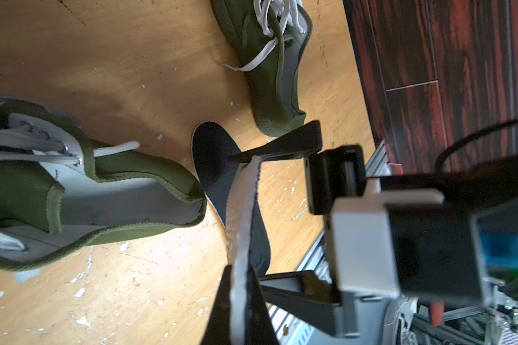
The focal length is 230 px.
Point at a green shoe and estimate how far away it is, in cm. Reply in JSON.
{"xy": [261, 15], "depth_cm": 26.1}
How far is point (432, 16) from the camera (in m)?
0.509
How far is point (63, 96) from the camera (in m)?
0.212
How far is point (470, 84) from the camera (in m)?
0.521
